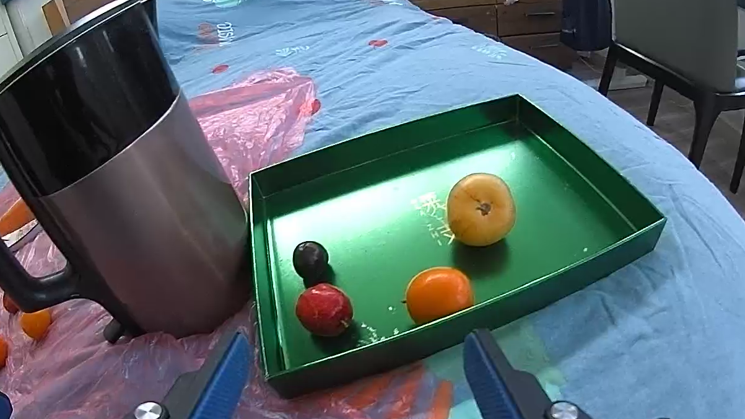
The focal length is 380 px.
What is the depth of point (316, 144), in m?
0.41
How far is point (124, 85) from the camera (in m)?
0.17
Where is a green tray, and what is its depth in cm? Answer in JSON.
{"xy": [368, 198], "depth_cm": 34.3}
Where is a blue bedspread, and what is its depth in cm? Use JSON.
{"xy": [664, 343], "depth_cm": 17.5}
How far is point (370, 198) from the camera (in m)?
0.34
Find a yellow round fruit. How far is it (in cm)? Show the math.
Pixel: (479, 203)
Edges: (481, 173), (481, 246)
Apparent size = 246 - 173 = 73 px
Real size ≈ 5.2 cm
Depth = focal length × real size / apparent size = 380 × 5.2 / 73 = 27.1 cm
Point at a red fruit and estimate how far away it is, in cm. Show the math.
Pixel: (324, 310)
Edges: (304, 290), (345, 330)
Apparent size = √((345 - 304)² + (330 - 290)²) = 57 px
Real size ≈ 3.6 cm
Depth = focal length × real size / apparent size = 380 × 3.6 / 57 = 24.0 cm
